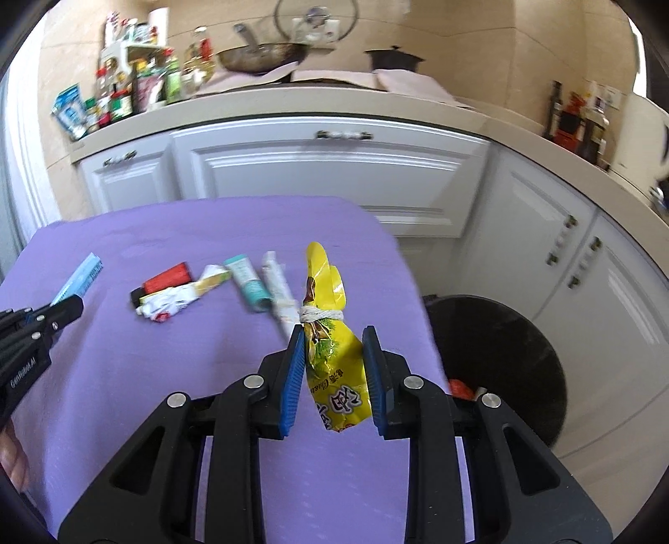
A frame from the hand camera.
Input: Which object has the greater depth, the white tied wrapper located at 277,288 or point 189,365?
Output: The white tied wrapper located at 277,288 is deeper.
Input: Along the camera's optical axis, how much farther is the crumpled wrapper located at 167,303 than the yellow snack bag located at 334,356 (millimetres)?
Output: I'd say 85 millimetres.
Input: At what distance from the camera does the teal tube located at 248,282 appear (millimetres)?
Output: 226 millimetres, roughly.
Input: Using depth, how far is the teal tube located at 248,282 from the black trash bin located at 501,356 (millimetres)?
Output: Around 394 millimetres.
